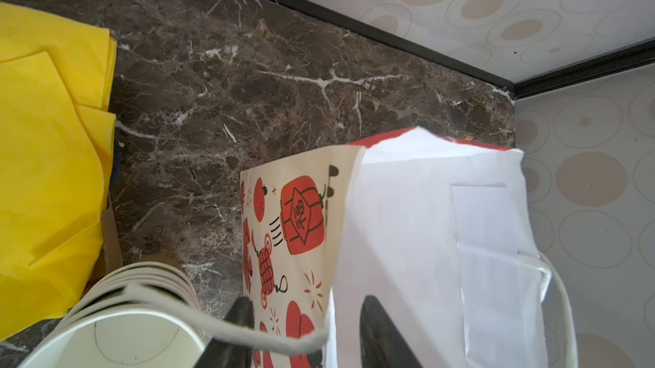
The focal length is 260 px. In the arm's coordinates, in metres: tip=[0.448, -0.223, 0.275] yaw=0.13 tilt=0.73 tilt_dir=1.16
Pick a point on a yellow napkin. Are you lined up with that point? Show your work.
Yellow napkin: at (20, 166)
Where the gripper would land if lowered vertically: (218, 233)
Offset right in the picture ≈ -0.167 m
Offset up in the picture ≈ 0.064 m
Picture right, in the arm's axes = (cos(yaw), sin(yaw)) = (cos(0.13), sin(0.13)) = (0.992, 0.130)
Picture up, in the arm's axes = (-sin(yaw), cos(yaw)) = (-0.130, 0.992)
Move = offset right × picture right + offset up × picture up = -0.167 × (0.992, 0.130) + 0.064 × (-0.130, 0.992) = (-0.174, 0.042) m
Target = tip + move = (0.448, -0.223) + (-0.174, 0.042) = (0.274, -0.181) m
Distance to move = √((-0.174)² + 0.042²) = 0.179 m
Lined up (within 0.02 m)? 0.179 ≥ 0.02, so no
